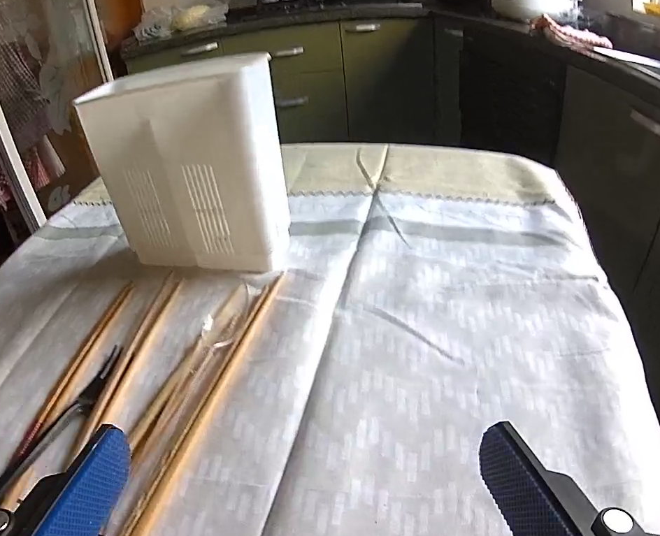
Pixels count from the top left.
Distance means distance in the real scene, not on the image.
Quick check: how far is the point at 59,226 from the point at 535,258? A rough figure will do. Tell me briefly. -> approx 51 cm
Quick check: how far is the point at 1,21 from the point at 284,298? A rough figure will do. Tell me briefly. -> approx 101 cm
Quick check: how far is the point at 614,498 from the point at 429,363? A rough figure will do. Tell me briefly. -> approx 14 cm
Estimate how far from the lens the point at 59,226 is. A rough figure will do. Tell me briefly. -> Estimated at 45 cm.
i need the depth for the point at 6,193
A rough figure will do. Tell me briefly. -> I'd estimate 111 cm.
